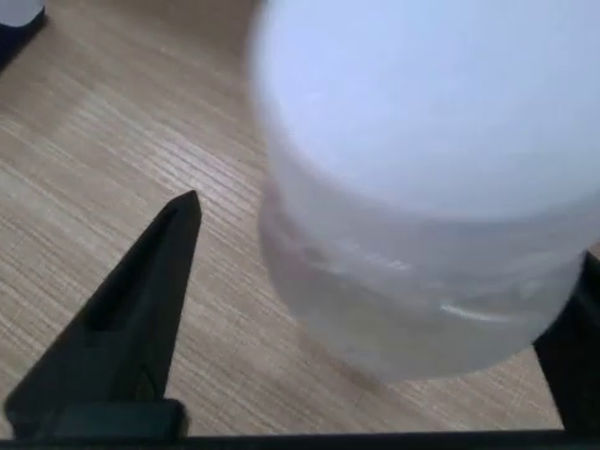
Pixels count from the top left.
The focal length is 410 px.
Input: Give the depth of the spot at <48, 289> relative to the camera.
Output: 22.6 centimetres
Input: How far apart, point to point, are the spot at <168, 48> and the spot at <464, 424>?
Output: 29.1 centimetres
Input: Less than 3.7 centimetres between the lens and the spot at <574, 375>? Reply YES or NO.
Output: NO
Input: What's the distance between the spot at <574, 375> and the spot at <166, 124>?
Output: 24.7 centimetres
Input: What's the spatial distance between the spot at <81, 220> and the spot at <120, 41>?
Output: 13.4 centimetres
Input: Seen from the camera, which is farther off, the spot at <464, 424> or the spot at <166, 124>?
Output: the spot at <166, 124>
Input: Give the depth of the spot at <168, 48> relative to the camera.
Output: 28.4 centimetres
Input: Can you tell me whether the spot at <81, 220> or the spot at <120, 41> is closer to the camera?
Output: the spot at <81, 220>
